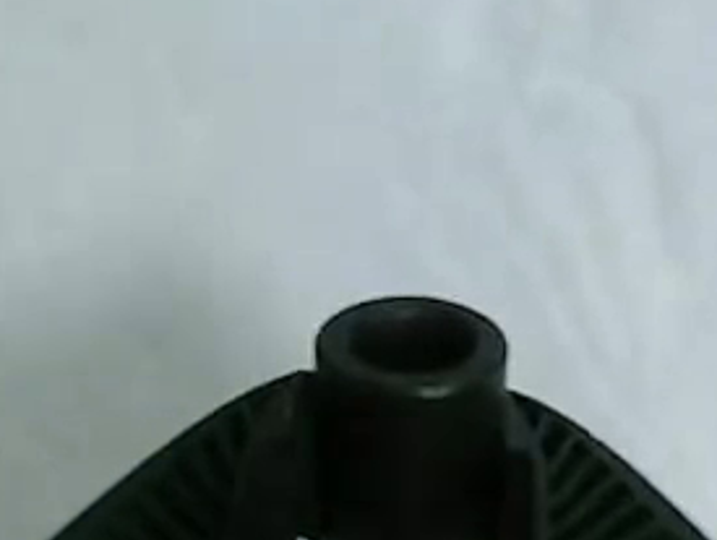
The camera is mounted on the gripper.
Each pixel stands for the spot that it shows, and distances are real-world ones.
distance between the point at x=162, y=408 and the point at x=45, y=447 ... 2 cm
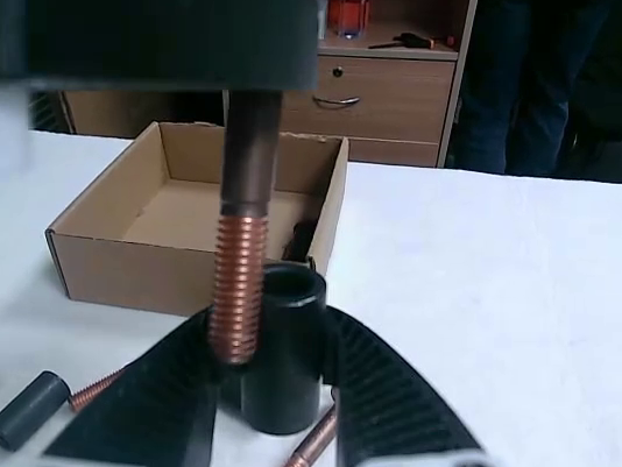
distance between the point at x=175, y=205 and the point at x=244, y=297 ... 31 cm
